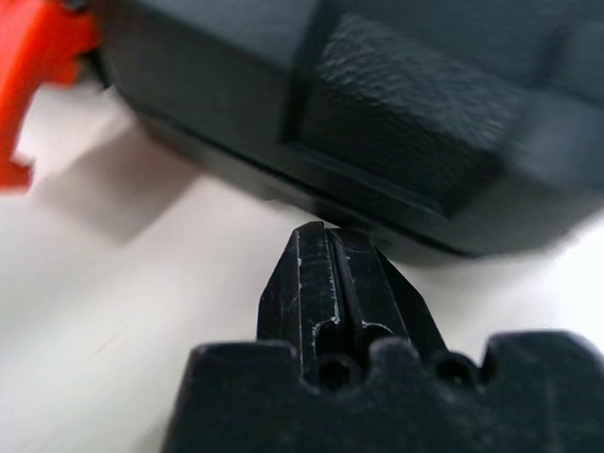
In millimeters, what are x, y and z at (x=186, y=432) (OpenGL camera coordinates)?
(-14, -25, -46)

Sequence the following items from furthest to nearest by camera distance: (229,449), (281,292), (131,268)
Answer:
(131,268) > (281,292) > (229,449)

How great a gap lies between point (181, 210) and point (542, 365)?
0.095 metres

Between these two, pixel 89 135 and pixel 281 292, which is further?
pixel 89 135

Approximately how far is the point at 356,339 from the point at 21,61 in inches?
3.21

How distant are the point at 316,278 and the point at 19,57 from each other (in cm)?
7.1

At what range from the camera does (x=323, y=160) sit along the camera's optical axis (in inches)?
3.07

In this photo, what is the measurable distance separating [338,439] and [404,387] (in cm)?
1.3

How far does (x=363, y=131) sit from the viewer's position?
6.6 centimetres

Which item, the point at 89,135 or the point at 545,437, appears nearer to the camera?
the point at 545,437

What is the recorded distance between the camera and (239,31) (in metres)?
0.061

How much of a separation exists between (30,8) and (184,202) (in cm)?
5.7

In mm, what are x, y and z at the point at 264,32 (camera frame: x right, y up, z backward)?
(-6, 30, -61)

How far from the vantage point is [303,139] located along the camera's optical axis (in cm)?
7.6

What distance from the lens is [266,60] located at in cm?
6.1

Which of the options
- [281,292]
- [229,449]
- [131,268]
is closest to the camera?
[229,449]

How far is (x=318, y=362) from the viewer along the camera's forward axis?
0.197 ft

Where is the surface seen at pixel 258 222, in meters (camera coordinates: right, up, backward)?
(-0.013, 0.001, -0.115)

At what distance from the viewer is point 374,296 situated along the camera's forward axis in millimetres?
69

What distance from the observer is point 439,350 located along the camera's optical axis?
62mm

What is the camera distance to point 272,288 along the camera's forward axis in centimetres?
7.6

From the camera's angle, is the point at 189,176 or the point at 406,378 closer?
the point at 406,378

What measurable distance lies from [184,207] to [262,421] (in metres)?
0.080
